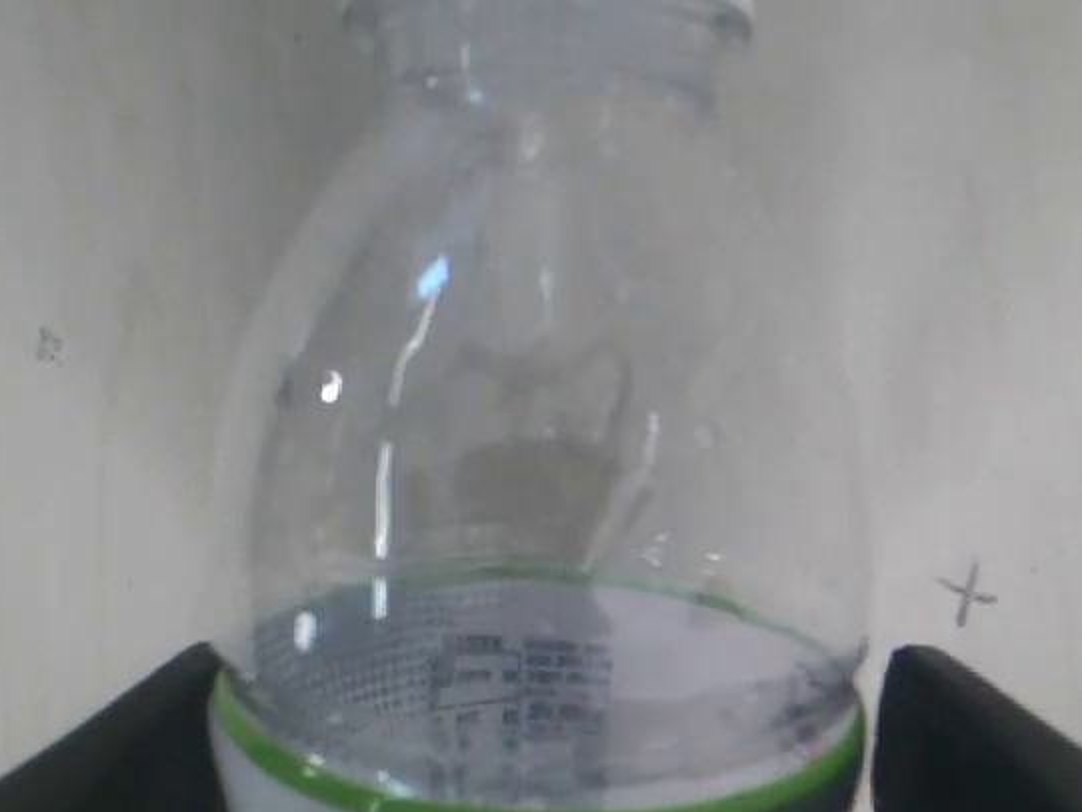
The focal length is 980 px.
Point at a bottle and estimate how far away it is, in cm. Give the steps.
Position in the image: (599, 381)
Opposite edges: (217, 480), (859, 480)
Size in pixels = 859 - 217 = 642 px
Actual size ≈ 9.7 cm
Distance = focal length · actual size / size in pixels = 980 · 9.7 / 642 = 14.8 cm
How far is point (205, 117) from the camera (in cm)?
13.9
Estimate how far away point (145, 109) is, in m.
0.14
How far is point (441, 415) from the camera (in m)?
0.15
